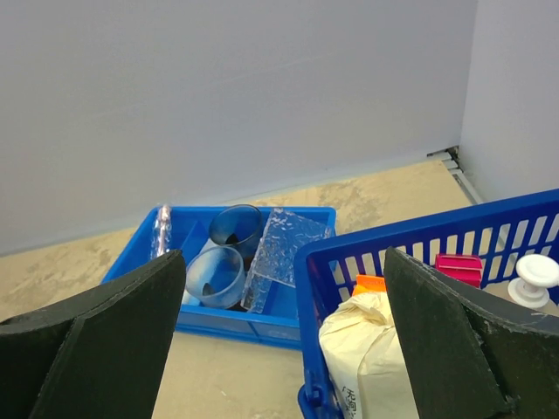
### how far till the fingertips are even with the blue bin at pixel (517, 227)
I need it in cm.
It's 12.8cm.

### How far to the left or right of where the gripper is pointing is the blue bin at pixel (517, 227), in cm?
23.3cm to the right to line up with the blue bin at pixel (517, 227).

